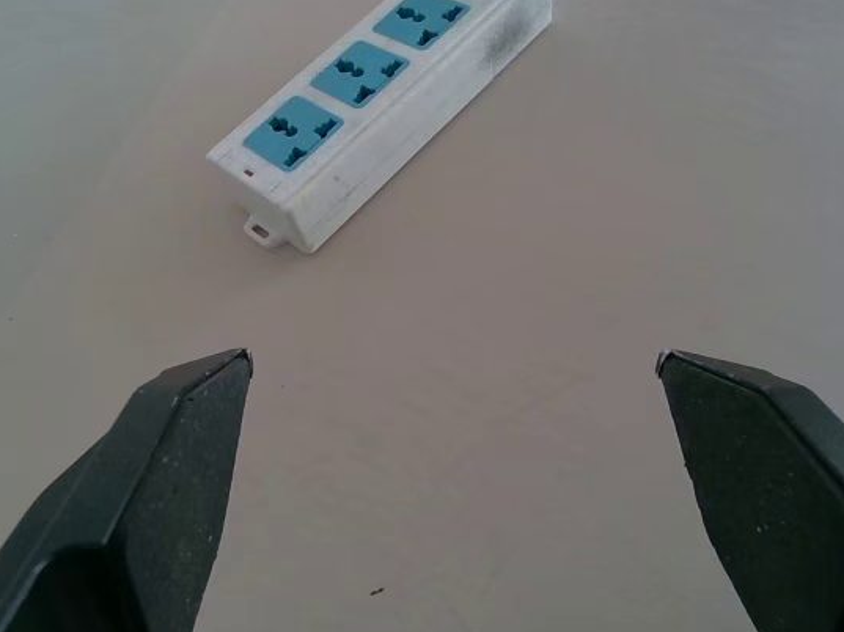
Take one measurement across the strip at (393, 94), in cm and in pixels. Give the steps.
True size ≈ 5.9 cm
Edges: (340, 39), (432, 135)
Size in the image = √((432 − 340)² + (135 − 39)²) = 133 px
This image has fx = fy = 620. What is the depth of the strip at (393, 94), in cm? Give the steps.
Depth = focal length × true size / size in the image = 620 × 5.9 / 133 = 27.5 cm
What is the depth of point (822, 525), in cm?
6.5
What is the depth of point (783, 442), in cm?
7.2
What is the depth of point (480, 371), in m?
0.23
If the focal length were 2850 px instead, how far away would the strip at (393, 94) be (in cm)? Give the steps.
Depth = focal length × true size / size in the image = 2850 × 5.9 / 133 = 126.4 cm
